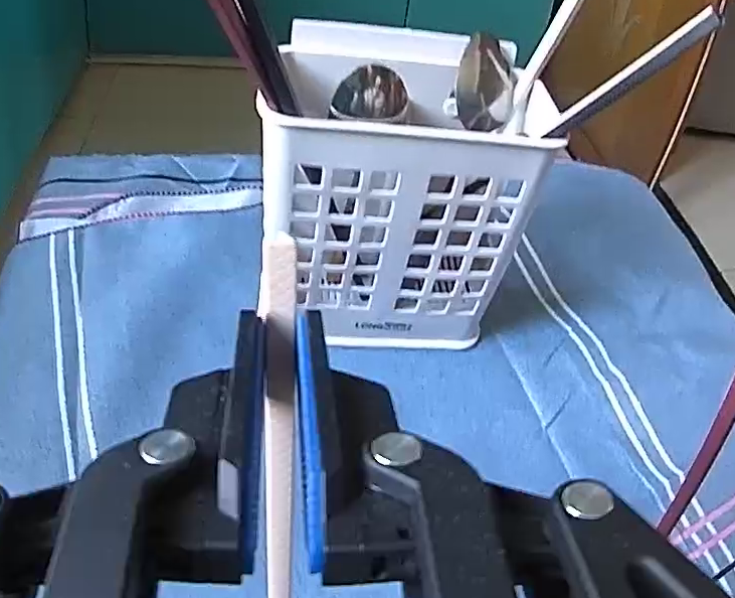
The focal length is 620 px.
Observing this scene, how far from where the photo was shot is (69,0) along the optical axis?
1196 mm

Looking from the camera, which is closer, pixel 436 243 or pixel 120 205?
pixel 436 243

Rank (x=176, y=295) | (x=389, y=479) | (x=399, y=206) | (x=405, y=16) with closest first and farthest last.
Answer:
(x=389, y=479) < (x=399, y=206) < (x=176, y=295) < (x=405, y=16)

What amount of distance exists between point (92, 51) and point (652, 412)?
158.9 cm

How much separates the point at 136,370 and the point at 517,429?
0.727 ft

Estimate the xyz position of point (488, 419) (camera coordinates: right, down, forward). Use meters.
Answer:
(0.072, 0.072, 0.358)

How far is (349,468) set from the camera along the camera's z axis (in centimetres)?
8.4

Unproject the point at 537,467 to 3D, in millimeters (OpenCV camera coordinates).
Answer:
(98, 99, 339)

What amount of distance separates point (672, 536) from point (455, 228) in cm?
22.4

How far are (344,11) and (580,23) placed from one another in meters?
0.642

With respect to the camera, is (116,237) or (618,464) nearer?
(618,464)

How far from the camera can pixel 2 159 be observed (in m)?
0.957

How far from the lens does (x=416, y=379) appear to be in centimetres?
36.9

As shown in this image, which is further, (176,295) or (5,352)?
(176,295)

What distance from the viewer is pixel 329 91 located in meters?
0.316

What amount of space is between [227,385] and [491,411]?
0.935 feet

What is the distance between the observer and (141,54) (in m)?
1.482

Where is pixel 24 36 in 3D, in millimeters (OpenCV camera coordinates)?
(-652, -483, 969)

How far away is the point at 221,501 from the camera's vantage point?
0.077 m

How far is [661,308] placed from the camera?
0.432m

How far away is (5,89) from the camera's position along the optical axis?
36.18 inches

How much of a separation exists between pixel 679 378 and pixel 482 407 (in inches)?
5.93

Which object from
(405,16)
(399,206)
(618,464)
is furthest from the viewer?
(405,16)
